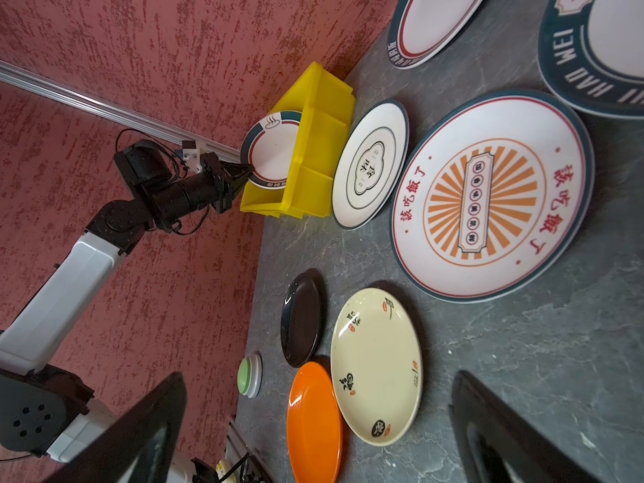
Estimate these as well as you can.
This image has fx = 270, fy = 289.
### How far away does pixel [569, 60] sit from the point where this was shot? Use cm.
20.5 cm

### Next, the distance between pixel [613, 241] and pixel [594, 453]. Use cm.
11.9 cm

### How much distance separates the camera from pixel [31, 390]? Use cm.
32.3 cm

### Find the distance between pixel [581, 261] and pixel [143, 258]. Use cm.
85.4 cm

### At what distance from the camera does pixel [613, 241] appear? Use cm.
17.5 cm

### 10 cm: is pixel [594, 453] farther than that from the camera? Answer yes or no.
yes

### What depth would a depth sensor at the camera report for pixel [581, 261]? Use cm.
18.6 cm

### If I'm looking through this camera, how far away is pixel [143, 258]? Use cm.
72.7 cm

